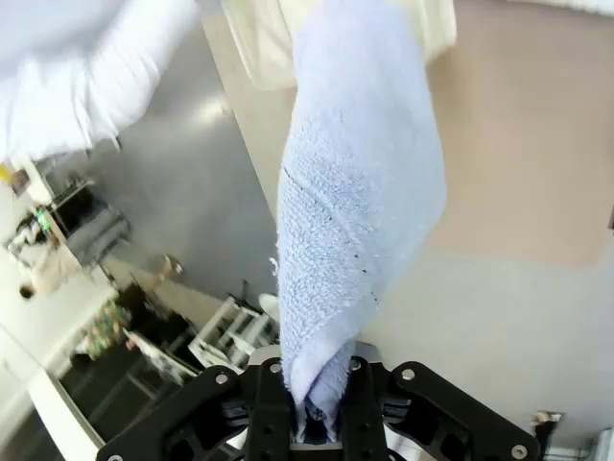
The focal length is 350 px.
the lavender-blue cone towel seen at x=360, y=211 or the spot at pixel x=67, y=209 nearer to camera lavender-blue cone towel seen at x=360, y=211
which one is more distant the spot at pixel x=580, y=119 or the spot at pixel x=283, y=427 spot at pixel x=580, y=119
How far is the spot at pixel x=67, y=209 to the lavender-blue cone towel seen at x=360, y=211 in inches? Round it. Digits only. 192
